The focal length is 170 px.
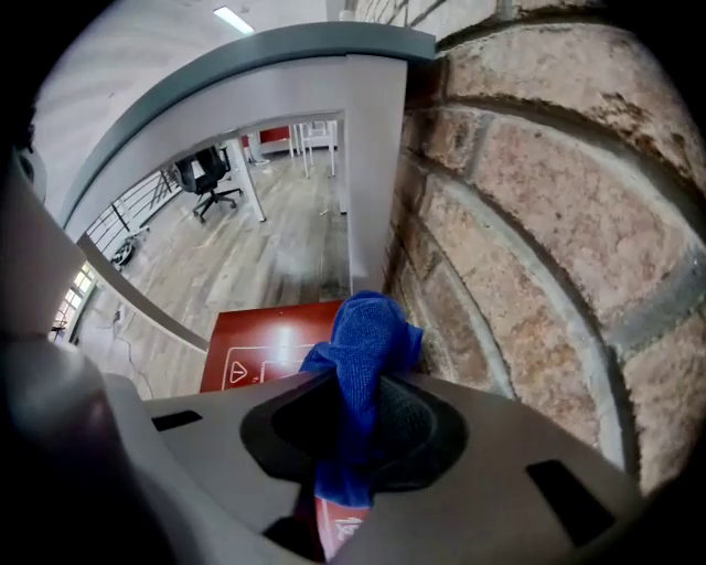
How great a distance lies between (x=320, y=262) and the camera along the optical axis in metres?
0.997

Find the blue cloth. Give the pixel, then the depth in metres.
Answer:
[364,364], 0.087 metres

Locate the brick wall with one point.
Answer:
(530, 220)

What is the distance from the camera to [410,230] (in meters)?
0.202

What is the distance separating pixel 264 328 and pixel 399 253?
209mm

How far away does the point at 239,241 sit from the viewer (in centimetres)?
119.2

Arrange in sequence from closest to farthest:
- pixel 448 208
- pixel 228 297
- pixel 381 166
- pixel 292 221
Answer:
pixel 448 208, pixel 381 166, pixel 228 297, pixel 292 221

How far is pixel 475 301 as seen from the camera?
0.103 m

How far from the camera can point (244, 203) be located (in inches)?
65.78

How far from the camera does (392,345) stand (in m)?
0.098

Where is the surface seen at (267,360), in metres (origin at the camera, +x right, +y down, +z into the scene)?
(-0.074, 0.064, 0.124)

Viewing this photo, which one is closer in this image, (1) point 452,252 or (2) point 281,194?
(1) point 452,252

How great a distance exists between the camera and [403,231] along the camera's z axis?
0.749 feet

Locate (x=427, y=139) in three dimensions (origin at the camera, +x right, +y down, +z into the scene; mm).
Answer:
(70, -141, 124)

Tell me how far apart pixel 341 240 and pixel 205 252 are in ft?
3.913

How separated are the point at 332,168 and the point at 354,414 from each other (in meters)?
2.900

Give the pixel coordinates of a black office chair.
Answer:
(209, 176)

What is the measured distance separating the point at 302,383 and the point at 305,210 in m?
1.610

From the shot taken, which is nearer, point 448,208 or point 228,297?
point 448,208

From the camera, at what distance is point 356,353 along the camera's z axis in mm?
91
